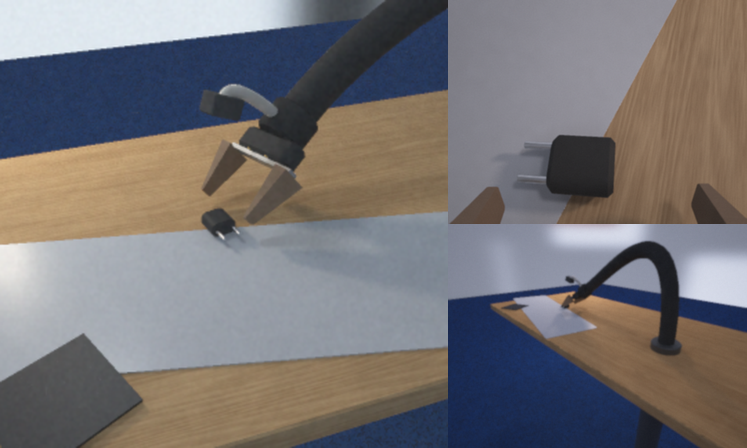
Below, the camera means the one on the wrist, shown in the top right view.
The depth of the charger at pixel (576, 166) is 10.8 cm.
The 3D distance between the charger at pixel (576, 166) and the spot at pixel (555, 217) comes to 3.5 cm.
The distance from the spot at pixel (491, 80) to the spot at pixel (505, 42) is 3.4 cm.
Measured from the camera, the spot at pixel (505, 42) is 16.9 cm away.
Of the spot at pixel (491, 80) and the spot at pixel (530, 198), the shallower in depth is the spot at pixel (530, 198).
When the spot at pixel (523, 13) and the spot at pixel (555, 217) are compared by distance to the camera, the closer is the spot at pixel (555, 217).
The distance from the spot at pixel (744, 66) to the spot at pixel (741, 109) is 3.4 cm.
